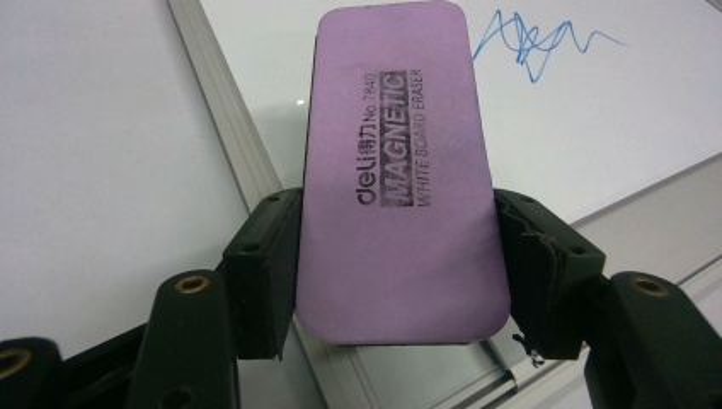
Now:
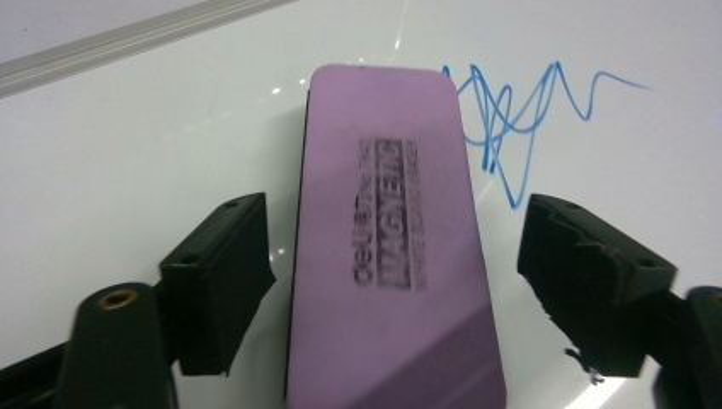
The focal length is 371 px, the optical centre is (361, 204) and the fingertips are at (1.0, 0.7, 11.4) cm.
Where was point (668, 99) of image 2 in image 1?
[638, 53]
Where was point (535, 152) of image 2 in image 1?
[549, 61]
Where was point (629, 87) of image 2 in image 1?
[613, 42]
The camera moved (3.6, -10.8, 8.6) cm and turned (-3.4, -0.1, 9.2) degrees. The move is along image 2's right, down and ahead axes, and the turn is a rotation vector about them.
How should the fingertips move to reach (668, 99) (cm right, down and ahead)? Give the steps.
Match in image 1: (638, 53)
Lens distortion: small
Corrected for the turn = (638, 53) rotated by (3.4, 0.1, -9.2) degrees = (617, -18)
Parallax in y = -18 - 99 = -117 px
Pixels from centre = -18 - 204 = -222 px
Depth = (focal length · move down - pixels from centre · move ahead) / parallax = (371 · (-10.8) - (-222) · 8.6) / (-117) = (-4006.8 - (-1909.2)) / (-117) = -2097.6 / (-117) = 17.9 cm
Right of the camera ≈ 15.0 cm
Down from the camera ≈ -5.1 cm
Offset = (right, down, depth) - fingertips = (15.0, -5.1, 17.9) - (1.0, 0.7, 11.4) = (14.0, -5.8, 6.5) cm
Between the fingers? no
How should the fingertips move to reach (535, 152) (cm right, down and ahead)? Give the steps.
Match in image 1: (549, 61)
Lens distortion: small
Corrected for the turn = (549, 61) rotated by (3.4, 0.1, -9.2) degrees = (527, 6)
Parallax in y = 6 - 152 = -146 px
Pixels from centre = 6 - 204 = -198 px
Depth = (focal length · move down - pixels from centre · move ahead) / parallax = (371 · (-10.8) - (-198) · 8.6) / (-146) = (-4006.8 - (-1702.8)) / (-146) = -2304 / (-146) = 15.8 cm
Right of the camera = (x - centre x) · depth / focal length = (535 - 361) · 15.8 / 371 = 7.4 cm
Down from the camera = (y - centre y) · depth / focal length = (152 - 204) · 15.8 / 371 = -2.2 cm
Offset = (right, down, depth) - fingertips = (7.4, -2.2, 15.8) - (1.0, 0.7, 11.4) = (6.4, -2.9, 4.4) cm
Between the fingers? no
